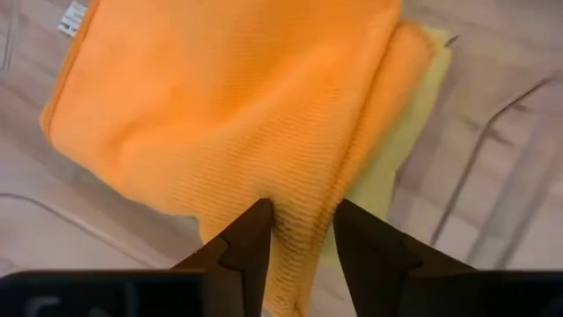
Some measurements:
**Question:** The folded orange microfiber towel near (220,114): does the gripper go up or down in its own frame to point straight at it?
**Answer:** up

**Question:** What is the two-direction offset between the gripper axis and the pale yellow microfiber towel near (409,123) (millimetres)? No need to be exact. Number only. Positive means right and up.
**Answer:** 58, 21

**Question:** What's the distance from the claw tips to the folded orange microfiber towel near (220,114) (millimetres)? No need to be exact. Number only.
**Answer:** 66

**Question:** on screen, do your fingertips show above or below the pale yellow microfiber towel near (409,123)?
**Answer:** below

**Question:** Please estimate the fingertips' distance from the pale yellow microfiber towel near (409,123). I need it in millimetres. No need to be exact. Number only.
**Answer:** 79

